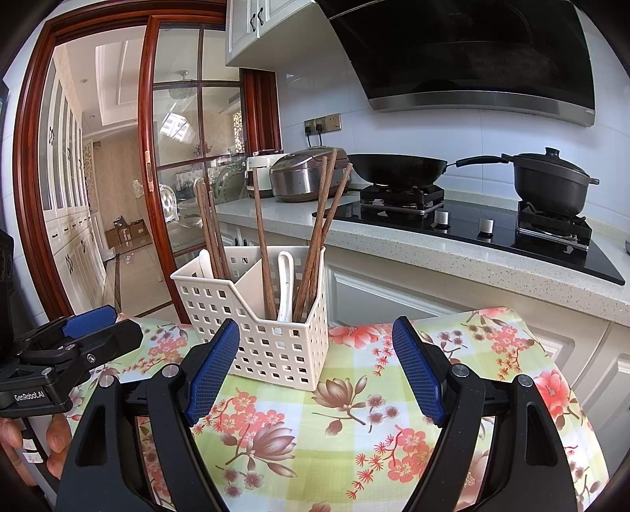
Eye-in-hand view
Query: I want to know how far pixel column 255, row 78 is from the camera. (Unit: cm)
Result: 121.4
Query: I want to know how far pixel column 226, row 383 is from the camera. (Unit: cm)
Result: 26.0
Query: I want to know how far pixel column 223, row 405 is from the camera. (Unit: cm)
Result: 22.9
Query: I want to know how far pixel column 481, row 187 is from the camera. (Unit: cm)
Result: 72.3
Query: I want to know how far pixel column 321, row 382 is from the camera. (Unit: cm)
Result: 26.1
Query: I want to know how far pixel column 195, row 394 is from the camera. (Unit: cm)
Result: 6.4
